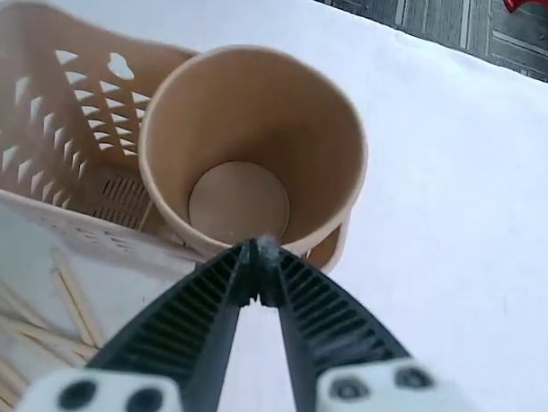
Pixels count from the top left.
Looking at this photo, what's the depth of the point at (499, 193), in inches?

13.4 inches.

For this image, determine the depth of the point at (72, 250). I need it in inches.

11.0 inches.

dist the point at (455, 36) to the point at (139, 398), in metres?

1.541 metres.

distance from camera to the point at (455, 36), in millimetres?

1349 millimetres.

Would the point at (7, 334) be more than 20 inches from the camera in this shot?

Nope.

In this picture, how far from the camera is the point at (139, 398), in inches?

2.9 inches.

